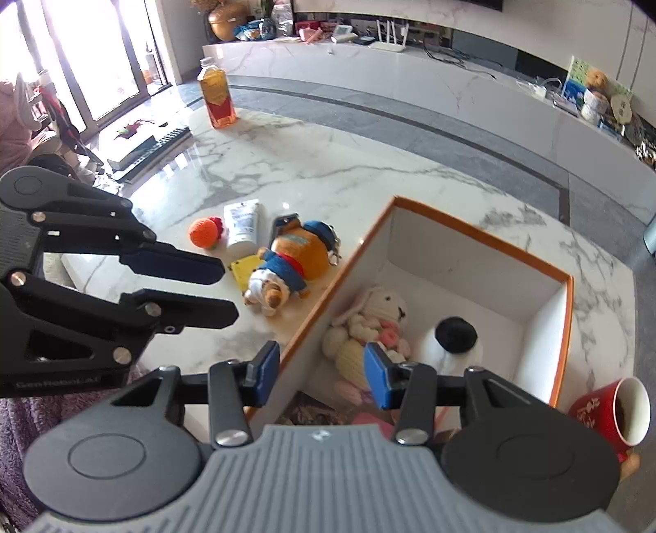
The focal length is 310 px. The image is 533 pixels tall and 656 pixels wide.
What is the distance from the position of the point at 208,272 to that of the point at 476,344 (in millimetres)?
215

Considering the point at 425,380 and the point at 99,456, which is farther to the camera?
the point at 425,380

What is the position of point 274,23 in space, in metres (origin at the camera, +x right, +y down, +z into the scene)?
(-0.354, -1.852, 1.637)

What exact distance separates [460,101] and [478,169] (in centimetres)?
49.1

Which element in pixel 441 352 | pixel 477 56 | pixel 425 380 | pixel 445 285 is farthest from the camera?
pixel 477 56

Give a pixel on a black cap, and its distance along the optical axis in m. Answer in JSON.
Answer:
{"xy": [454, 333], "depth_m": 0.236}

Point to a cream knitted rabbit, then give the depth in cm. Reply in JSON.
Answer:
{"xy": [369, 323], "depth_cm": 27.1}

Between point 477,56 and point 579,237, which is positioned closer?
point 579,237

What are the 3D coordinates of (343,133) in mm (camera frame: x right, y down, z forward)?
(41, -303, 592)

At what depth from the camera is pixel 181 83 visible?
7.143ft

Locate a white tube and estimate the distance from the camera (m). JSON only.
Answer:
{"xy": [243, 225], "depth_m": 0.418}

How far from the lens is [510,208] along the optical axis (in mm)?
448

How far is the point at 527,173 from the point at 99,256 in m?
1.572

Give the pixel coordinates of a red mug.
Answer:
(615, 409)

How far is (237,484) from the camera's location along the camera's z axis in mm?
40

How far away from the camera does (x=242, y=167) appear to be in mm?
544

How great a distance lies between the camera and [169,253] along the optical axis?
0.498 feet

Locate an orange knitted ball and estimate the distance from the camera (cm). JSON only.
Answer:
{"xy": [205, 233], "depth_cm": 40.1}

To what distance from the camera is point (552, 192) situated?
106.0cm

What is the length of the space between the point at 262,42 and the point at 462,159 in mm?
1627

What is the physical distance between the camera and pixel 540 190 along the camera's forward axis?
106.7cm

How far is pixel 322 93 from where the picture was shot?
1.637 meters

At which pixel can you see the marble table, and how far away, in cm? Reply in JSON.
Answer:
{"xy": [328, 164], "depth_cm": 52.8}
